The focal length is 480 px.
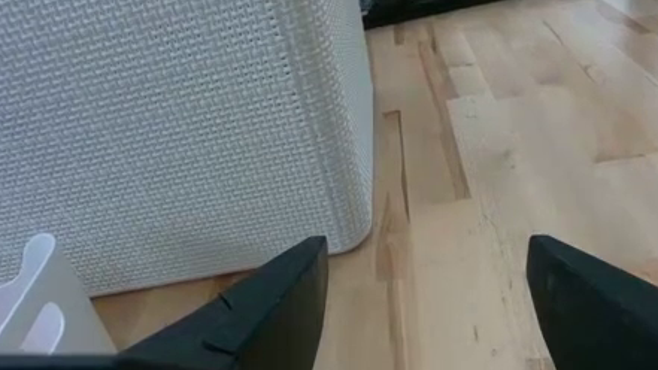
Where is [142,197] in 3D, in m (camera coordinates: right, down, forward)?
(-0.111, 0.007, 0.307)

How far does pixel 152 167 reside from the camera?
293 millimetres

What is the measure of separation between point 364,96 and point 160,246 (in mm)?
186

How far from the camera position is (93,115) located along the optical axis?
10.85 inches

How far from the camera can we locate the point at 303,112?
26.5 centimetres

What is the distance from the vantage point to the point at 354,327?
266 millimetres

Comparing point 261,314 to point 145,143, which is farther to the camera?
point 145,143

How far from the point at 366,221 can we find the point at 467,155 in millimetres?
107

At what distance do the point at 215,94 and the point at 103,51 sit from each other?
0.06 meters

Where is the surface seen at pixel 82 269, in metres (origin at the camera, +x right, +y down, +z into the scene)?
(-0.163, 0.056, 0.346)

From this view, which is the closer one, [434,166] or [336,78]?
[336,78]

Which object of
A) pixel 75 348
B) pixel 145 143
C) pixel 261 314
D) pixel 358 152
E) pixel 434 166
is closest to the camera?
pixel 261 314

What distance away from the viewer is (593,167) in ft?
1.03

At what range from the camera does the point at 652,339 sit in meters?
0.06

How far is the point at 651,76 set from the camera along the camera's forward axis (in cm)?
38.8

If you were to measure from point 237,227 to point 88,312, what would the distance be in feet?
0.30

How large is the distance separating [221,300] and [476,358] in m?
0.19

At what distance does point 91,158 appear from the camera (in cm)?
29.3

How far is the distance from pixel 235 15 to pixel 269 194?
108 mm

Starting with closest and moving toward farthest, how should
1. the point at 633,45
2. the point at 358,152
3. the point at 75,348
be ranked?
the point at 75,348
the point at 358,152
the point at 633,45

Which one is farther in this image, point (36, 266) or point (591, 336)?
point (36, 266)

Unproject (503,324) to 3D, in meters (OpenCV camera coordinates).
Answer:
(0.089, 0.071, 0.238)

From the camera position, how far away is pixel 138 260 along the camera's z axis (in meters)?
0.34
